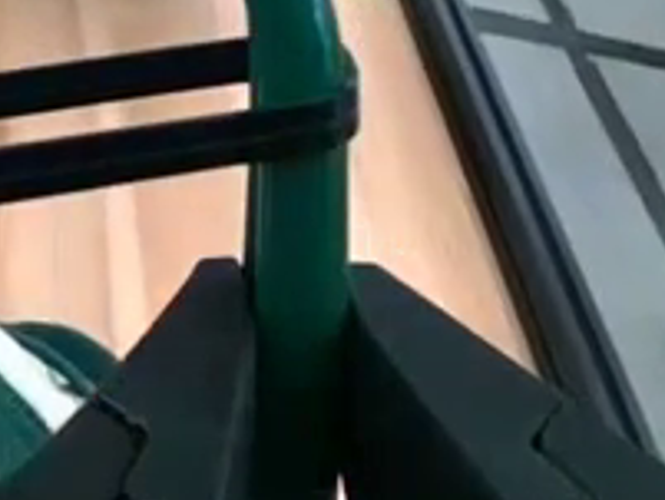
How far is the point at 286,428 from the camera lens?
0.322ft

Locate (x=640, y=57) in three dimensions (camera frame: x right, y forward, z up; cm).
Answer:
(63.1, 229.7, 40.4)

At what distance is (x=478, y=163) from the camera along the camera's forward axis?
44.2 cm

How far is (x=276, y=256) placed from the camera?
0.313 ft

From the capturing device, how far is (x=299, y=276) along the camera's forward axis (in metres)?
0.096

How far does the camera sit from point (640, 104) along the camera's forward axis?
2185 mm

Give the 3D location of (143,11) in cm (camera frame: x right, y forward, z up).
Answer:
(-7.5, 41.2, 9.4)

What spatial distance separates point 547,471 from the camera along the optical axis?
70 millimetres

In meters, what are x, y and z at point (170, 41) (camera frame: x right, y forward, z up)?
(-0.063, 0.408, 0.081)

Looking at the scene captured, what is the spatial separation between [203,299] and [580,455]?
3.7 centimetres

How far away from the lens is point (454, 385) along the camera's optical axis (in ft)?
0.264

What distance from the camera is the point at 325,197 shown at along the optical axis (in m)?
0.096

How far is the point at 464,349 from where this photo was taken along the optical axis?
3.45 inches

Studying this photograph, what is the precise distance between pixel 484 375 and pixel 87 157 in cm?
3.9
